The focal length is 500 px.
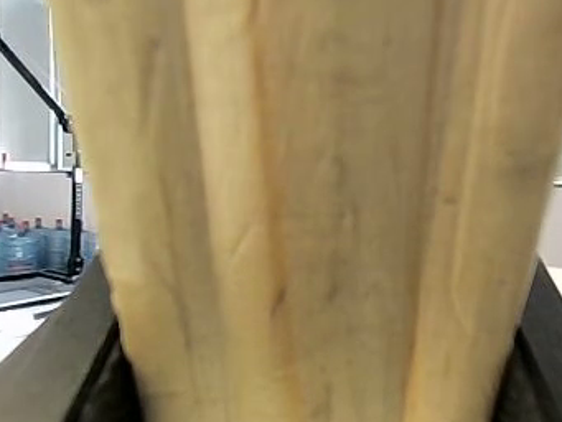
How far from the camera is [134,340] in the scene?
0.063 meters

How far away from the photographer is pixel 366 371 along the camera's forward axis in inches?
2.42

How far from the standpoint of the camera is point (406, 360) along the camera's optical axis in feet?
0.197

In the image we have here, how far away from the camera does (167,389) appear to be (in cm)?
6.6

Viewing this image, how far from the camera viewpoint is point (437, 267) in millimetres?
55

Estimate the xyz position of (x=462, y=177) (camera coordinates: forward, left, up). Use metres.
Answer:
(0.050, -0.019, 0.003)

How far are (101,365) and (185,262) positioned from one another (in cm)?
1.6

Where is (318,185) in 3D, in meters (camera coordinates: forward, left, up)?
(0.052, -0.004, 0.003)

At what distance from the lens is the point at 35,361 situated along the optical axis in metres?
0.063

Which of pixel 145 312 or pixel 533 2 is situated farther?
pixel 145 312

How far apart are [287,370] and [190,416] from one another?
15mm

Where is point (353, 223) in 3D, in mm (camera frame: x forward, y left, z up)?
(54, -8, -1)

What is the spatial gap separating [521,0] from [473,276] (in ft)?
0.096

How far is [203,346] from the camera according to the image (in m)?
0.062

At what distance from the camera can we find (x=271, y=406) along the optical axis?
2.56 inches

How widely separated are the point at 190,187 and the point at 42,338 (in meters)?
0.029

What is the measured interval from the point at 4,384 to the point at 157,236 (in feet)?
0.081

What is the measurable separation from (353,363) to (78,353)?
1.28 inches

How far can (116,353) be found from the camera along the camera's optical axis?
0.208ft
